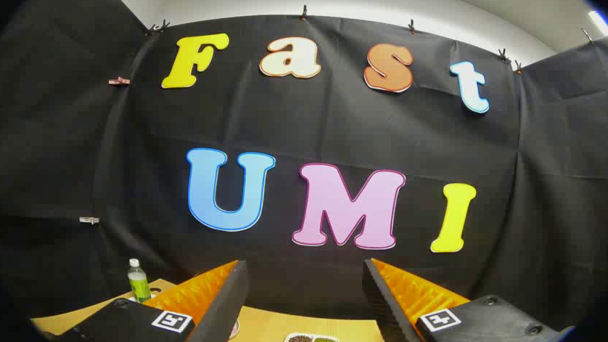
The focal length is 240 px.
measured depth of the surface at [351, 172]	75.2cm.
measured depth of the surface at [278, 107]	78.2cm.
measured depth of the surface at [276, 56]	79.7cm.
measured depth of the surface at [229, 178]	78.5cm.
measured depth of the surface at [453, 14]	75.7cm.
